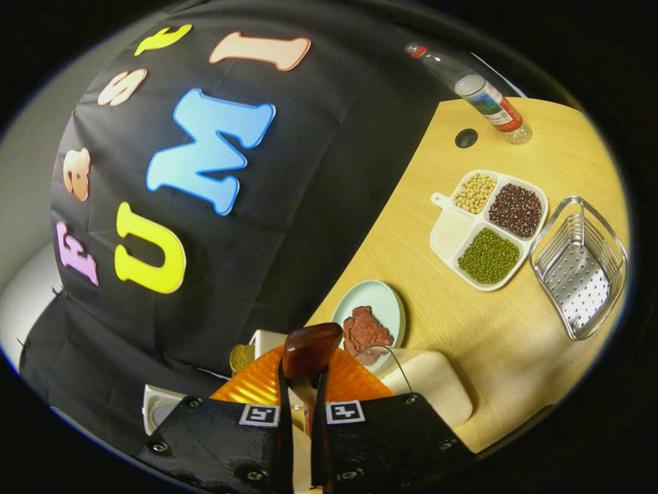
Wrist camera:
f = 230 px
I'm trying to figure out how much farther back the point at (262, 291) is than the point at (192, 151). Any idea, in m?
Answer:
0.204 m.
Which lies at a shorter distance from the camera: the point at (161, 243) or the point at (362, 378)?
Answer:
The point at (362, 378).
what depth is the point at (140, 173) at
Measure in m.
Answer:
0.453 m.
